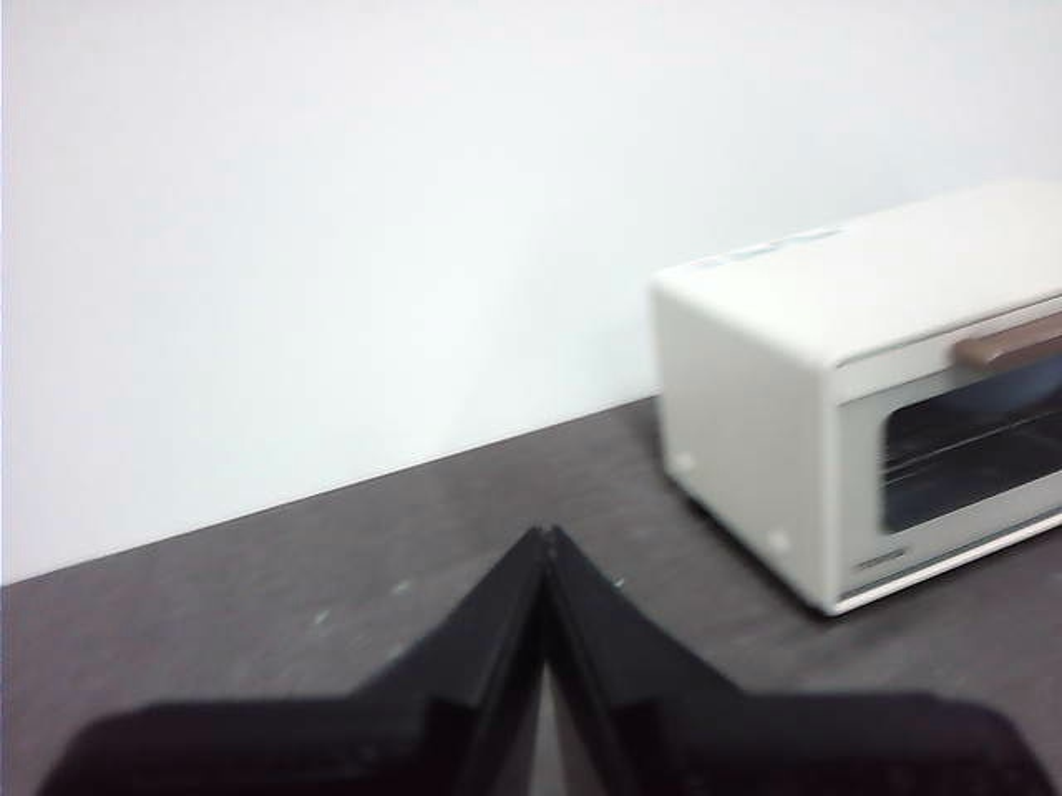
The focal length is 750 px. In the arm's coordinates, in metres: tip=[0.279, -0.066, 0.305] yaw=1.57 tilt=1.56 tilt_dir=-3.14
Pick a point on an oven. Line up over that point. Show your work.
Oven: at (830, 382)
Going straight down, the gripper lands: below the picture
Gap right in the picture ≈ 0.142 m
Gap up in the picture ≈ 0.277 m
Picture right, in the arm's axes = (cos(yaw), sin(yaw)) = (cos(1.57), sin(1.57)) = (0.001, 1.000)
Picture up, in the arm's axes = (-sin(yaw), cos(yaw)) = (-1.000, 0.001)
Move = gap right × picture right + gap up × picture up = 0.142 × (0.001, 1.000) + 0.277 × (-1.000, 0.001) = (-0.277, 0.142) m
Target = tip + move = (0.279, -0.066) + (-0.277, 0.142) = (0.002, 0.076) m
Length of the move = √((-0.277)² + 0.142²) = 0.311 m
Lined up to begin with (within 0.02 m)? 0.311 ≥ 0.02, so no
